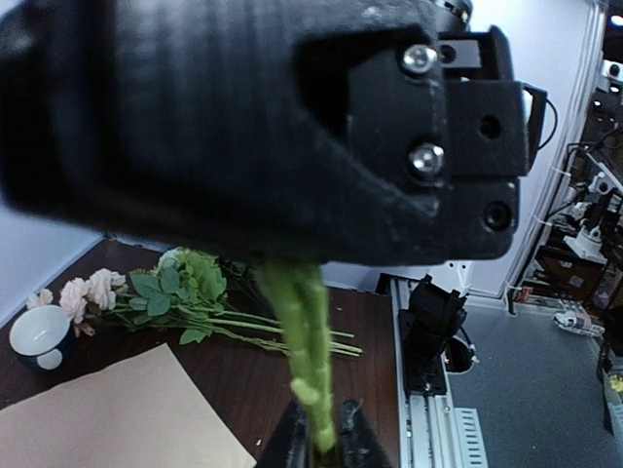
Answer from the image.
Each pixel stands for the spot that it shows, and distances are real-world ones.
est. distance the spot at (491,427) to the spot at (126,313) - 59.6 centimeters
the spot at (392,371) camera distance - 49.4 centimeters
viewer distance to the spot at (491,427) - 40.0 centimeters
